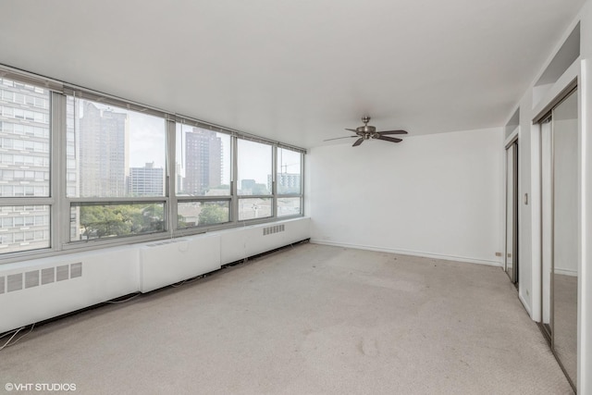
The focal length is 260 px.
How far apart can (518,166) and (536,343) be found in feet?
7.65

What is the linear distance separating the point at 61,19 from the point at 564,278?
3934 millimetres

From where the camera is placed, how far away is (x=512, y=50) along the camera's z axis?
212 centimetres

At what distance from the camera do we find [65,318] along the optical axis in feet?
8.68

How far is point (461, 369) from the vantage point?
1901 mm

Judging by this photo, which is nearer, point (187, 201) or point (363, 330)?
point (363, 330)

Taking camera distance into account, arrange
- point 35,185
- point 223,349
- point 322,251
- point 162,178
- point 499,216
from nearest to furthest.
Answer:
point 223,349
point 35,185
point 162,178
point 499,216
point 322,251

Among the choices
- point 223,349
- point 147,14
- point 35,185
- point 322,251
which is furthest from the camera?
point 322,251

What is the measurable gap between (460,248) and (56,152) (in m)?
6.16

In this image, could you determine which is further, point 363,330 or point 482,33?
point 363,330

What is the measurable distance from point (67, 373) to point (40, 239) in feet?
5.03

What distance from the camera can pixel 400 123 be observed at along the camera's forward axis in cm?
436

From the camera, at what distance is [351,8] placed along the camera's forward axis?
1.64 m

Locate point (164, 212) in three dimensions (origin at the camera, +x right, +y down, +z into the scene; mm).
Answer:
(-1922, 216, 3830)

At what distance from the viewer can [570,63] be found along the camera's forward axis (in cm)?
222

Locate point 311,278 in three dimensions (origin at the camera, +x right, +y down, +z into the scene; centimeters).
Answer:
(23, 121, 392)

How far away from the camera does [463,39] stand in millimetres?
1964

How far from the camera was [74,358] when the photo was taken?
6.62ft

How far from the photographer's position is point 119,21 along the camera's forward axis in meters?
1.77

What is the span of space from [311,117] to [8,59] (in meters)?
3.22

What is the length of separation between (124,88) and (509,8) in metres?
3.48

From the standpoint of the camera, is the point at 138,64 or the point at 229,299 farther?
the point at 229,299

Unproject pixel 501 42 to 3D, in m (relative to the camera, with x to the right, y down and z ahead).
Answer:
(1.57, -1.18, 2.00)
